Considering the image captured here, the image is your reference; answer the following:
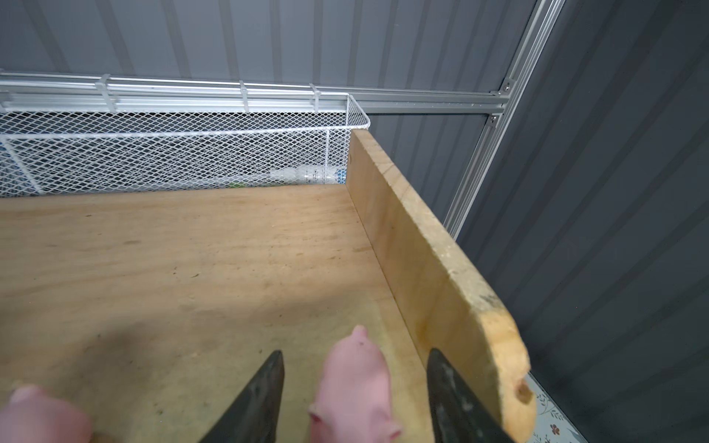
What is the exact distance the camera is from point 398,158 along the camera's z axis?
1.754ft

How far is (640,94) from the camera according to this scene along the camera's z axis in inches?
14.63

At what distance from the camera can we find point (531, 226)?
54.8 centimetres

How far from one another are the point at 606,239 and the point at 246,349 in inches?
23.04

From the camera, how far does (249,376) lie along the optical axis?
4.40 inches

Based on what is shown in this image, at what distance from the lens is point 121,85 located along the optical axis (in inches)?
10.89

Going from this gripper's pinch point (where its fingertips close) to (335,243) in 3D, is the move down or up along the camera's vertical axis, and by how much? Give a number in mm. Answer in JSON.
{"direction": "up", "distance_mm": 36}

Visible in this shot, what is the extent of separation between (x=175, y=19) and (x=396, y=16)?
287 mm

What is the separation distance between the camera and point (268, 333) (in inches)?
4.99

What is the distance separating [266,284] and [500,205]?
62.1 centimetres

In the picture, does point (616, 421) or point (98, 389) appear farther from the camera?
point (616, 421)

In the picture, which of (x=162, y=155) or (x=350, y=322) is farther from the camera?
(x=162, y=155)

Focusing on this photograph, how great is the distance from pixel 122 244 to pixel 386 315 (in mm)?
168

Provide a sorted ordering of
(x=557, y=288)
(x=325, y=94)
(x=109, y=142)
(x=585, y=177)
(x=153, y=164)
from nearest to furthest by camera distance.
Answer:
(x=109, y=142), (x=153, y=164), (x=325, y=94), (x=585, y=177), (x=557, y=288)

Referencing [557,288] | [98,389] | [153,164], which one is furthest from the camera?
[557,288]

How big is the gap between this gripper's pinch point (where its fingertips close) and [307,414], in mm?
33

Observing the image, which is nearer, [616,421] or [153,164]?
[153,164]

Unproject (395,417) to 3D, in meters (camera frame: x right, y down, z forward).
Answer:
(0.018, 0.079, 0.107)

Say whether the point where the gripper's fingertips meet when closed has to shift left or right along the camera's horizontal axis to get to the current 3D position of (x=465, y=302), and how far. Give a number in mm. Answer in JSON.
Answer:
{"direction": "right", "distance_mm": 42}

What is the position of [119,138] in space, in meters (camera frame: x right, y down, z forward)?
(-0.207, -0.068, 0.218)

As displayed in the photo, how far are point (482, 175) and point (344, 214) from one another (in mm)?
554

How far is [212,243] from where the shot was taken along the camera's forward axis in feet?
0.543

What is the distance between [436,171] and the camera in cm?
60.7

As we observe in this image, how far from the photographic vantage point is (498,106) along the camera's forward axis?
20.93 inches

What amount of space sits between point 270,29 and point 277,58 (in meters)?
0.030

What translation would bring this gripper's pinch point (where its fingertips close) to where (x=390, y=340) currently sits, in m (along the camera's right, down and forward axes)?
(0.020, 0.008, 0.039)

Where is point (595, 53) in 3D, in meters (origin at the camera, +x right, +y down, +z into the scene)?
(0.398, -0.260, 0.411)
